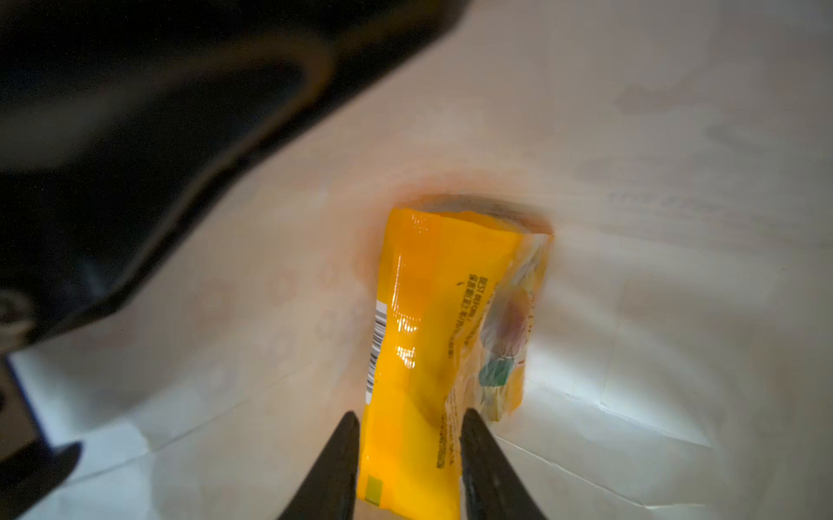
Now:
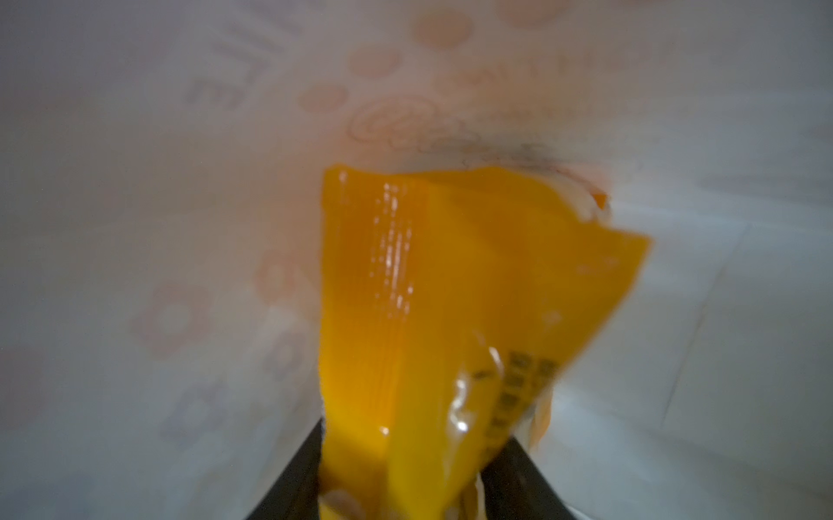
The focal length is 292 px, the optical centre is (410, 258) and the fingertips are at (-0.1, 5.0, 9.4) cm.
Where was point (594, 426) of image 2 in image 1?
[555, 405]
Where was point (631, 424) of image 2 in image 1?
[580, 402]
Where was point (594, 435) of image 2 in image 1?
[555, 412]
